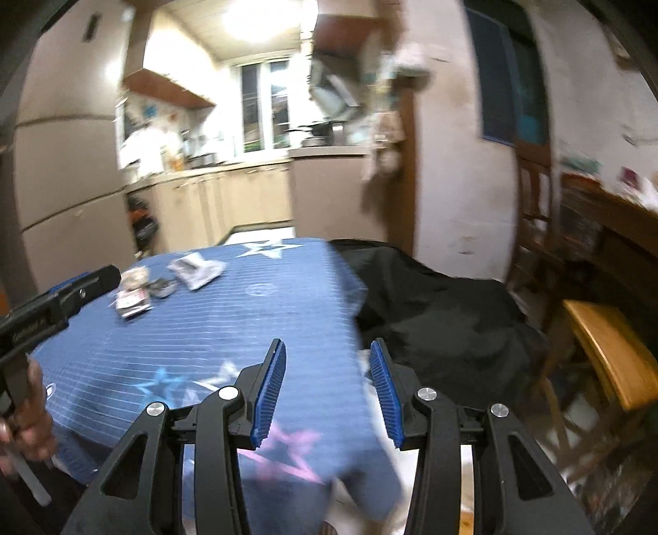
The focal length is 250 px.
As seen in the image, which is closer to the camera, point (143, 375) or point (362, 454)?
point (362, 454)

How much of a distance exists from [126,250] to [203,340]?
3.164ft

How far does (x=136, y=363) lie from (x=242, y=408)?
10.97 inches

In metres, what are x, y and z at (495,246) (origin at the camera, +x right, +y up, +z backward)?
(0.929, 0.199, -1.190)

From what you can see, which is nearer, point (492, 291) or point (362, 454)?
point (362, 454)

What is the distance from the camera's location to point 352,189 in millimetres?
1277

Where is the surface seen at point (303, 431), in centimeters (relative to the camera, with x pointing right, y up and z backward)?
(-2.1, -12.2, -18.1)

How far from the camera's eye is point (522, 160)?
94.8cm

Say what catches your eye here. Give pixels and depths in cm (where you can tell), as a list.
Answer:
- wooden stool [609, 354]
- black bag [444, 313]: 85.7 cm
- dark wrapper [161, 287]: 39.4 cm
- packet [195, 270]: 42.9 cm

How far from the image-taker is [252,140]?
9.319ft

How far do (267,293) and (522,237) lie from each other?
1.400m

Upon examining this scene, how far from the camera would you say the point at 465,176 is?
3.303ft

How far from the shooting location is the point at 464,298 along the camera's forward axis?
3.244ft

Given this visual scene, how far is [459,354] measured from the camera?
26.42 inches

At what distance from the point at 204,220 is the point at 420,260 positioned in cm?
176.3

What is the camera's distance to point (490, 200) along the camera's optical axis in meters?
1.073

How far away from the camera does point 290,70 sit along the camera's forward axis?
2.399 meters

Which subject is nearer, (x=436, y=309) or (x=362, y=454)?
(x=362, y=454)
